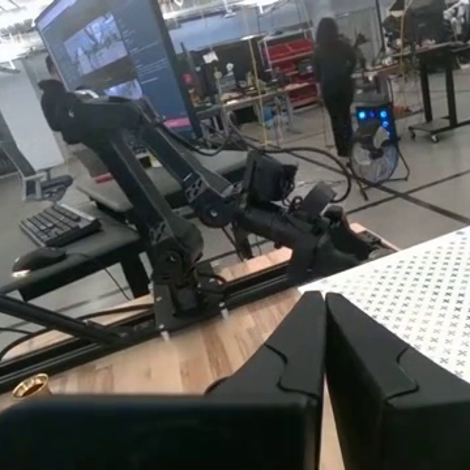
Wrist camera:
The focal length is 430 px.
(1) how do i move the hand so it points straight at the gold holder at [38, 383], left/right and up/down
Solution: left 0.249 m / down 0.221 m
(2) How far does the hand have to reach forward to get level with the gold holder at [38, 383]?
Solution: 0.236 m
